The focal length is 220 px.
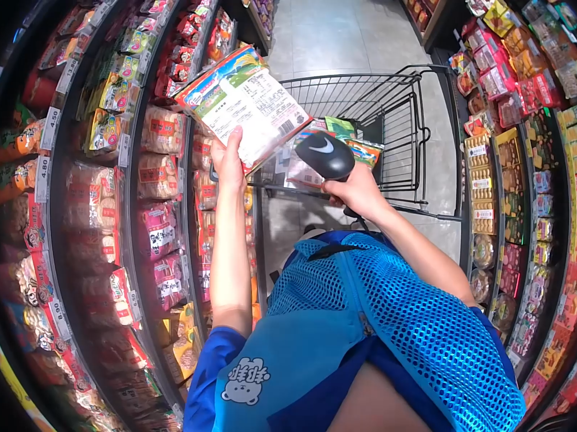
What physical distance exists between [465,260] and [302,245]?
1.332 m

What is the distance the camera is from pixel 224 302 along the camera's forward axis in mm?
362

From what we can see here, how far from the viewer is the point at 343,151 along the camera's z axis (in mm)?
331

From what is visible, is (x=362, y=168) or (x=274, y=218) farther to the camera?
(x=274, y=218)

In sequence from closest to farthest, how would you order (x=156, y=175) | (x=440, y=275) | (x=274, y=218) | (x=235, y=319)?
1. (x=440, y=275)
2. (x=235, y=319)
3. (x=156, y=175)
4. (x=274, y=218)

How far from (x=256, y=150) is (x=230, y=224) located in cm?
14.6

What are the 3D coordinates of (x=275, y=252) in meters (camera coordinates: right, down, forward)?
(-0.087, 0.243, 1.472)

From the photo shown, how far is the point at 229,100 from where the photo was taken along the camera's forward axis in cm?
34.6

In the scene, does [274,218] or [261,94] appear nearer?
[261,94]

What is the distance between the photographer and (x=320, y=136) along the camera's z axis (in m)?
0.353

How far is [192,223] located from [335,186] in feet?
2.077

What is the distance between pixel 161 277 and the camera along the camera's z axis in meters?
0.597

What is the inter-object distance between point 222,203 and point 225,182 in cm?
4.0

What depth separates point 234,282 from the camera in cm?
37.8

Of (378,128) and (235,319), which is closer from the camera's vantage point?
(235,319)

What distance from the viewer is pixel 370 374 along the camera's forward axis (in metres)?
0.155

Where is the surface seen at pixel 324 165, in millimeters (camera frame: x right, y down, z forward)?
(56, -80, 339)

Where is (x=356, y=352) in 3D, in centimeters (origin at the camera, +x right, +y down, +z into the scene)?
(6.3, 13.0, 17.3)

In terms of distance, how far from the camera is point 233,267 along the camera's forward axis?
0.383 m

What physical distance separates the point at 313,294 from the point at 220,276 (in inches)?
6.72

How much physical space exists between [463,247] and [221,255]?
1522 millimetres

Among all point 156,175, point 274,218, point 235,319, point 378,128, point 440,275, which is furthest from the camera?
point 274,218

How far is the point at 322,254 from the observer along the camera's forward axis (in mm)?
432
